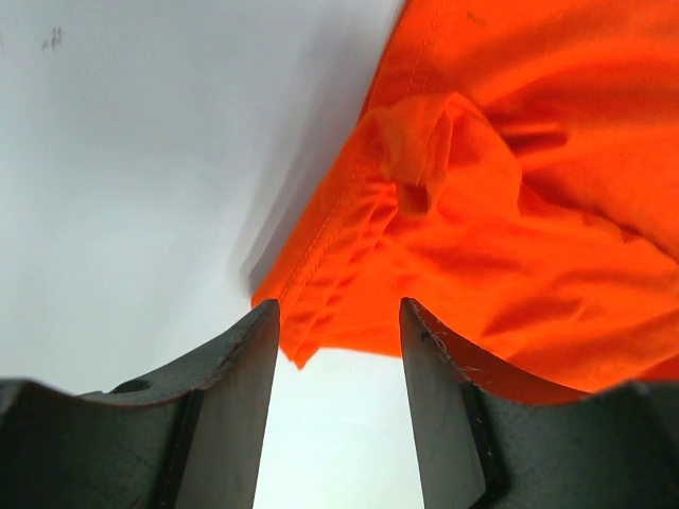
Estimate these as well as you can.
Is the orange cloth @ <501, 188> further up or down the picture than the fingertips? up
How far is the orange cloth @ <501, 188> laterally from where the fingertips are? 0.067 meters right
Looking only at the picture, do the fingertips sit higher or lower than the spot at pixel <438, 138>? lower
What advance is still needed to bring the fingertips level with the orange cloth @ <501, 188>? 0.048 meters
